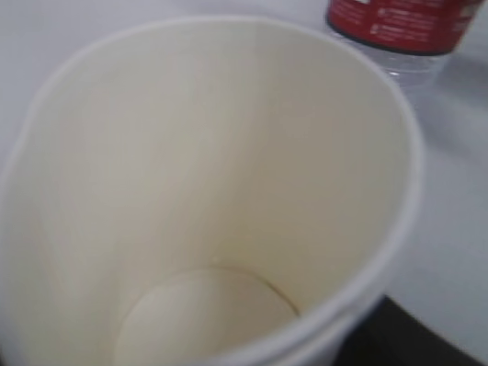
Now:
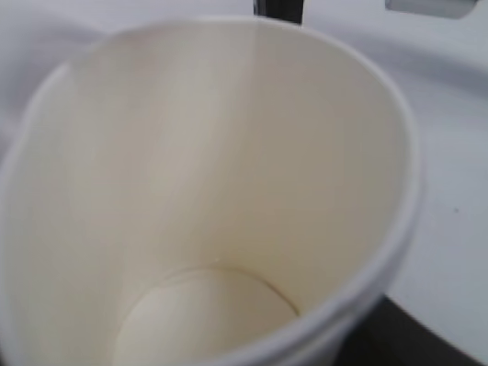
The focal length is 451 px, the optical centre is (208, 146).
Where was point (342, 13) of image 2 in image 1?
out of view
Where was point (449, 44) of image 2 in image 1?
out of view
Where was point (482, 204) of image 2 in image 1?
out of view
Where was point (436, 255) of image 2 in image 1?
out of view
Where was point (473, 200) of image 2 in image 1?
out of view
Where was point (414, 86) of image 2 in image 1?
out of view
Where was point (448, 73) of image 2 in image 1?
out of view
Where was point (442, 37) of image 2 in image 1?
out of view
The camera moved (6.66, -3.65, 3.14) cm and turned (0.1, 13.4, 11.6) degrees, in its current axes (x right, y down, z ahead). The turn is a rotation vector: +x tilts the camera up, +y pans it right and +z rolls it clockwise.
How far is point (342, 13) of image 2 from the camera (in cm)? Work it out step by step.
Match in image 1: out of view, so can't triangulate
Estimated depth ~ 38.1 cm
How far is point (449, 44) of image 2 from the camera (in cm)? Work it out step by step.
Match in image 1: out of view, so can't triangulate
Estimated depth ~ 34.5 cm
